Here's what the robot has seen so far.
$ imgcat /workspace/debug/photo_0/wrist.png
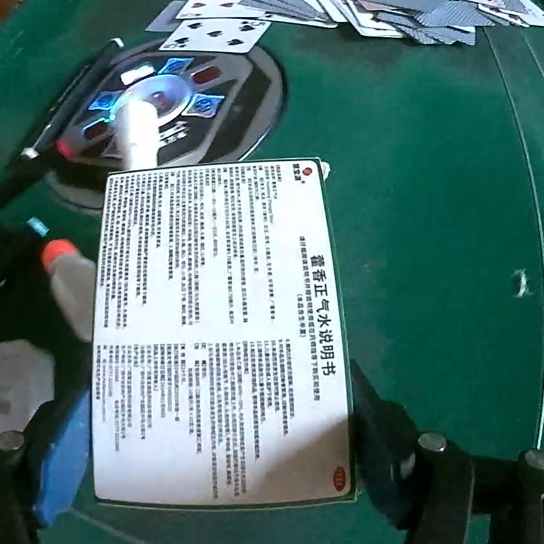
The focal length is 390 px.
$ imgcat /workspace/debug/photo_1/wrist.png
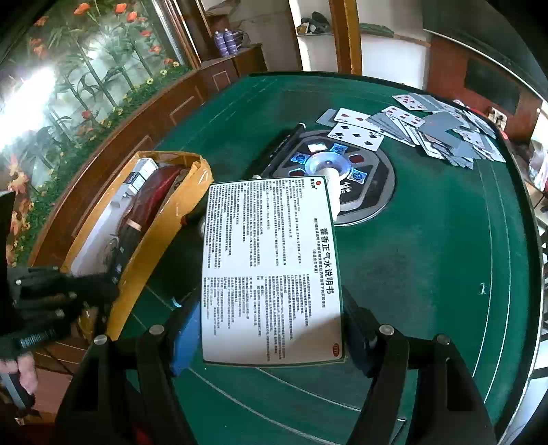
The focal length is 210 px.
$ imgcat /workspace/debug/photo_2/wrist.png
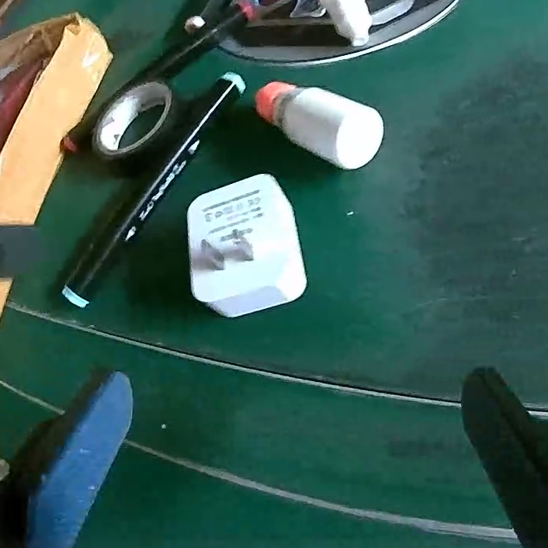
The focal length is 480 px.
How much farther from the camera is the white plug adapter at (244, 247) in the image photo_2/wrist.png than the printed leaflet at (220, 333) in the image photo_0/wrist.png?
8.2 cm
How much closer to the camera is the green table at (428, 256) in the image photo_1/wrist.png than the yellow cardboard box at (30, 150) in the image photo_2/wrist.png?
7.3 cm
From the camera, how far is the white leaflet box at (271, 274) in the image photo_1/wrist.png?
10.1 cm
